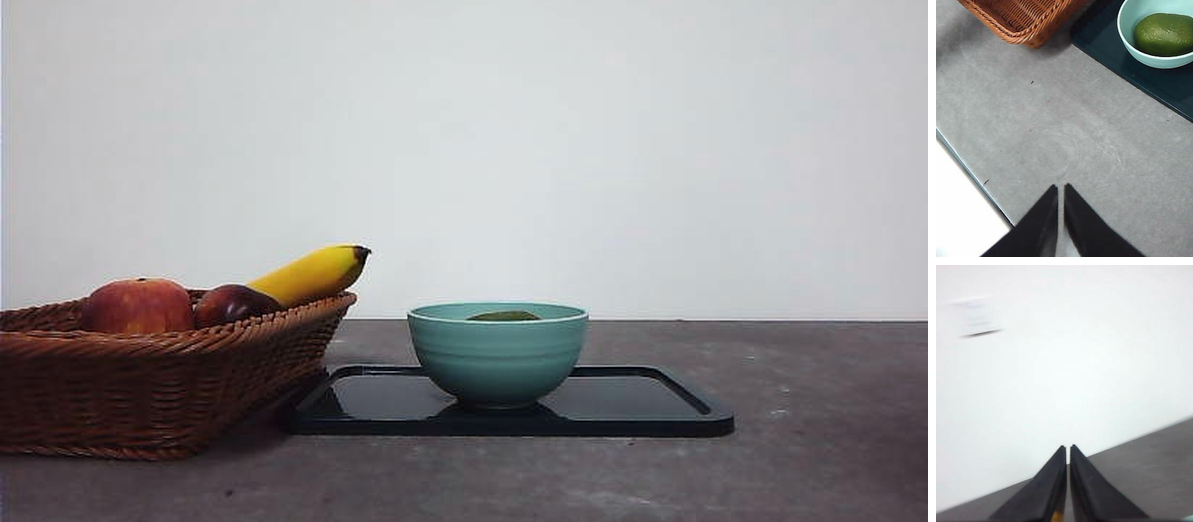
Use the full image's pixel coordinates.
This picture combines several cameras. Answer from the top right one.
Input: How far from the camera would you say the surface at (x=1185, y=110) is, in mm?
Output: about 342 mm
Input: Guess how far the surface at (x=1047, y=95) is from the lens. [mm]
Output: about 401 mm
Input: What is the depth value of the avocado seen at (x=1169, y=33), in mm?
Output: about 328 mm
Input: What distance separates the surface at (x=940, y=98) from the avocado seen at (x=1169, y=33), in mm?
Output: about 348 mm
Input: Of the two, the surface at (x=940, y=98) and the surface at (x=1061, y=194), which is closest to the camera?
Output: the surface at (x=1061, y=194)
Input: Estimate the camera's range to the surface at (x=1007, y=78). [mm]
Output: about 429 mm
